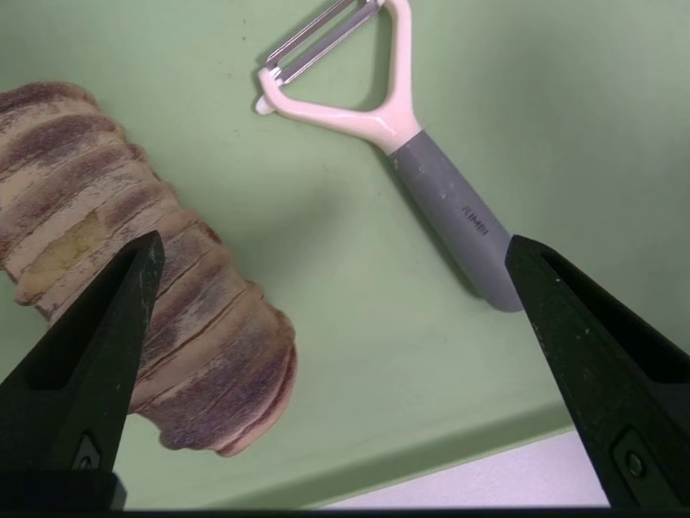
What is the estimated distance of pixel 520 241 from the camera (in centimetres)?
12.0

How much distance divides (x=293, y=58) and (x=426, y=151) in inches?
2.61

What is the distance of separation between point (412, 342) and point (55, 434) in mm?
164

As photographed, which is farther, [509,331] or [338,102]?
[509,331]

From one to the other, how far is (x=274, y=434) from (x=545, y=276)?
0.14 m

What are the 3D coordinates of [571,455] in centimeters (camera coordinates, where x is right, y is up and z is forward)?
(10.8, -9.4, 23.2)

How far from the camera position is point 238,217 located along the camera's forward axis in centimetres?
19.0

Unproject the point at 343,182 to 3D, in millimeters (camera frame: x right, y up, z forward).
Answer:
(-1, 32, 197)

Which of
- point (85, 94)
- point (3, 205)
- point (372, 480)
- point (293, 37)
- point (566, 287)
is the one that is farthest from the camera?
point (372, 480)

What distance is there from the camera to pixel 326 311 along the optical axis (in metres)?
0.20

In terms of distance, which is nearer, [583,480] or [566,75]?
[566,75]

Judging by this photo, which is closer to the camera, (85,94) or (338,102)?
(85,94)

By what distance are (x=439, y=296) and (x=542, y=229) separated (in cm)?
5.6

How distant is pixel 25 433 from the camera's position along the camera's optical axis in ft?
0.20

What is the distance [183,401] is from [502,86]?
0.18 m

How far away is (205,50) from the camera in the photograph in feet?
0.59

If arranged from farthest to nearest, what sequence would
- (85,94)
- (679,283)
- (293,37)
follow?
(679,283), (293,37), (85,94)

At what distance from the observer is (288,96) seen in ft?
0.62

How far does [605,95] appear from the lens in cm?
21.7

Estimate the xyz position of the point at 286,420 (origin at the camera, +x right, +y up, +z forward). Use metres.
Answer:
(-0.026, -0.071, 0.202)

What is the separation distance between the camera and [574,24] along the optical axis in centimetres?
21.1

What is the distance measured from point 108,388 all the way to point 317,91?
148 millimetres

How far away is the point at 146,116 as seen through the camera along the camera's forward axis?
0.18m
